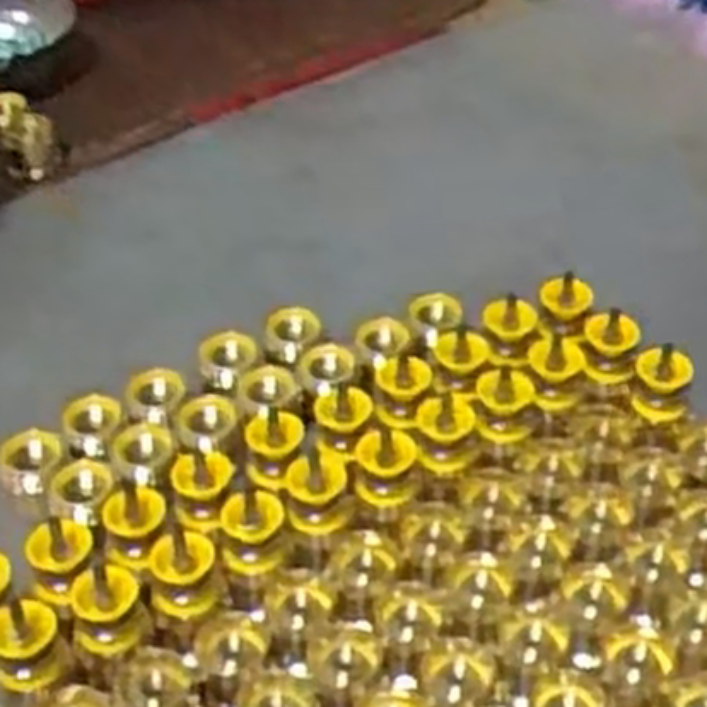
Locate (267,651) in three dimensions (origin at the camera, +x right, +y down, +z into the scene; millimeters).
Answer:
(-33, 114, 506)

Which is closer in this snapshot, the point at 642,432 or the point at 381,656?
the point at 381,656

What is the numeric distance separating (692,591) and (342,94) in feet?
1.400

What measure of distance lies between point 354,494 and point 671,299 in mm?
218

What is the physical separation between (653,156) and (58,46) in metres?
0.397

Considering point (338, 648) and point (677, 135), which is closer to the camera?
point (338, 648)

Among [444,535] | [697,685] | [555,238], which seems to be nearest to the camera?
[697,685]

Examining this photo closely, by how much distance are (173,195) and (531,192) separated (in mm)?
210

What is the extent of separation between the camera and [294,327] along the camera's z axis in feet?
2.072

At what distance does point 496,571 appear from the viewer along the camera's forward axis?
528 mm

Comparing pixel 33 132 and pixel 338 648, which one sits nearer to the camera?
pixel 338 648

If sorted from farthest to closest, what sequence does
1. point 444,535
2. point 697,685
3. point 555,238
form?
point 555,238, point 444,535, point 697,685

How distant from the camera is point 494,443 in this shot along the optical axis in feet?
1.868

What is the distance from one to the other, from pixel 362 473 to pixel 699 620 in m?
0.147

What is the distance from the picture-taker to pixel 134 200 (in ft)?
2.481

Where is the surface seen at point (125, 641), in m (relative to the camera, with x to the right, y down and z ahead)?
(-0.087, 0.110, 0.506)

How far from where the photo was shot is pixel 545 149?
2.531 feet

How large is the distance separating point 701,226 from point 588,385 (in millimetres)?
171

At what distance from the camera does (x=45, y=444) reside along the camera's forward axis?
0.580 m

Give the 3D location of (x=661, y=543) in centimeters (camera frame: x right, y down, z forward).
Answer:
(12.7, 7.8, 53.5)

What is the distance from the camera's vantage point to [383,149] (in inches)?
31.02

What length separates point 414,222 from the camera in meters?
0.748

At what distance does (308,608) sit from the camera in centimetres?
52.0
